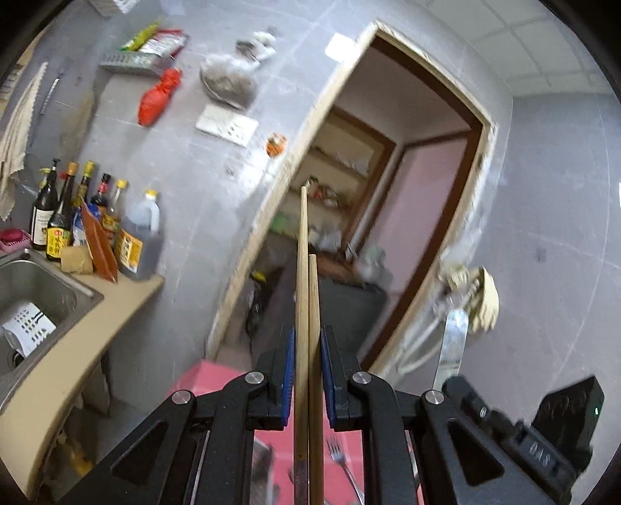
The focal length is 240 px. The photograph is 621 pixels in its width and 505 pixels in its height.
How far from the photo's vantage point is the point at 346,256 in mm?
1529

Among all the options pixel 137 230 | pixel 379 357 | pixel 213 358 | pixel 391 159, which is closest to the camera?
pixel 137 230

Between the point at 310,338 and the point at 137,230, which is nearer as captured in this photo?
the point at 310,338

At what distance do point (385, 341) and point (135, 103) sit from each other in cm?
135.1

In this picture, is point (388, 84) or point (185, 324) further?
point (388, 84)

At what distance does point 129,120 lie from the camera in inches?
19.01

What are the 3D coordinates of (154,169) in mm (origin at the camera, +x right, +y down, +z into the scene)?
(-452, -300, 559)

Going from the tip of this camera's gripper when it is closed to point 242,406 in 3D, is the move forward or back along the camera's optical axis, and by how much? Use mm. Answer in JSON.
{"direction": "back", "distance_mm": 64}

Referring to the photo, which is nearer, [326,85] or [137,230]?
[137,230]

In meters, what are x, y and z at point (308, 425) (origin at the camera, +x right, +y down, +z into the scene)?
(0.001, 0.072, 0.095)

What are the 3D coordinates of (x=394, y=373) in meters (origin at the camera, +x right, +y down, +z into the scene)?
(0.399, 0.471, 0.971)

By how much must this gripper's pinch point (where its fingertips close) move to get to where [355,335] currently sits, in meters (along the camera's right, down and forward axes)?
(0.286, 0.343, 1.215)

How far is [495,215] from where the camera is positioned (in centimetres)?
78.7

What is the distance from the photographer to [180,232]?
0.636 meters

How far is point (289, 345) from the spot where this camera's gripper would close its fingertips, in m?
0.026

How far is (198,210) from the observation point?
63.1cm

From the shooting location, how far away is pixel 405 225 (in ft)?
4.814

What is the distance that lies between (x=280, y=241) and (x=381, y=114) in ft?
4.866

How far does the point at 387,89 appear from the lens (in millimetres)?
1437

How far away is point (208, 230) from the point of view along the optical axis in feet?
2.150

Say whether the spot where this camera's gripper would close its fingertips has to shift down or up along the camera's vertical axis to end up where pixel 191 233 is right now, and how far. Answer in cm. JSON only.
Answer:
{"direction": "up", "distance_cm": 14.6}

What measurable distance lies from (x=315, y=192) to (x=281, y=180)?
1.375m

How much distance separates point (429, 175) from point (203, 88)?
1425mm

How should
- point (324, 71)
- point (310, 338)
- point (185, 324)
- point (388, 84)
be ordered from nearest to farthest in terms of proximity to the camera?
point (310, 338) < point (324, 71) < point (185, 324) < point (388, 84)

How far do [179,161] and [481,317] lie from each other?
109.4cm

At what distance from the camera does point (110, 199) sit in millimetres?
528

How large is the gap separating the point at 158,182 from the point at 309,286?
2.219 ft
